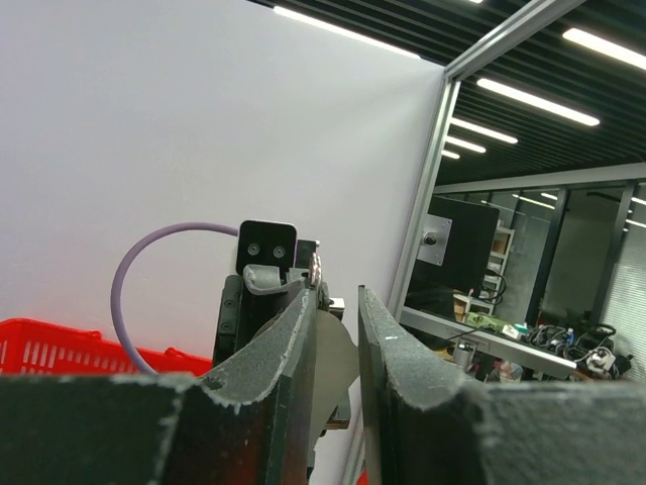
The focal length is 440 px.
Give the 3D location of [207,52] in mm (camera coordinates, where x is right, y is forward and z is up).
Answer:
(-219, 835, 362)

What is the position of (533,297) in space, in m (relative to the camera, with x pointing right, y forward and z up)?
(2.481, 5.008, -0.647)

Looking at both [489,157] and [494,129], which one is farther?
[489,157]

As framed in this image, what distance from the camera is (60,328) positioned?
829 millimetres

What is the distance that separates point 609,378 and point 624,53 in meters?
2.082

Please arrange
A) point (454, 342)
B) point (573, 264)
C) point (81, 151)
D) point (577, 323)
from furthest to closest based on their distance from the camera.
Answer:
point (573, 264) → point (577, 323) → point (454, 342) → point (81, 151)

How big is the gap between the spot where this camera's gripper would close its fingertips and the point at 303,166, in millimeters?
753

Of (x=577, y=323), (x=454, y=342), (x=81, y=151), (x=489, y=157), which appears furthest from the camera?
(x=489, y=157)

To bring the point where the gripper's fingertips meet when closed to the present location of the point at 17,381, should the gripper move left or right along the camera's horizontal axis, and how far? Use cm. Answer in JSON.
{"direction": "left", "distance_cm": 2.9}

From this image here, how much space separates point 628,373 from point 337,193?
3889 millimetres

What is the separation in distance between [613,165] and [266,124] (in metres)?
4.806

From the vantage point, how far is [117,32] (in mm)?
810

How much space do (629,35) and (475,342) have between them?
256.6 centimetres

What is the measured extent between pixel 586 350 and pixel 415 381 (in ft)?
14.173

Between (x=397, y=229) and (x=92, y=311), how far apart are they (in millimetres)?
623

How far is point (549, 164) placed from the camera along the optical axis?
496.4cm

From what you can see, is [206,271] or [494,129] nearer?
[206,271]

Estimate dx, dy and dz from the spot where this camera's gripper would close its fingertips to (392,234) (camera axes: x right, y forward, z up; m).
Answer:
(0.142, 0.769, 0.035)

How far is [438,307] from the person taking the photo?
1.071 m

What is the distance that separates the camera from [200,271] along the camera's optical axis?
86.9cm

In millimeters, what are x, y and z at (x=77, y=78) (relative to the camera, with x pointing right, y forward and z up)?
(-447, 808, 299)

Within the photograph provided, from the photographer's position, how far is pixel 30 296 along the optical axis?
831 mm

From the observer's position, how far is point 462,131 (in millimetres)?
4707

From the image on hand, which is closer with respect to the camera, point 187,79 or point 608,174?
point 187,79

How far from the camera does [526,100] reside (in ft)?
11.652

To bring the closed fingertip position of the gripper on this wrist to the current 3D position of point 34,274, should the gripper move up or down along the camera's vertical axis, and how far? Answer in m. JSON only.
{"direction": "down", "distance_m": 0.040}

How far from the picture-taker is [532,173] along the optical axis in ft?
17.493
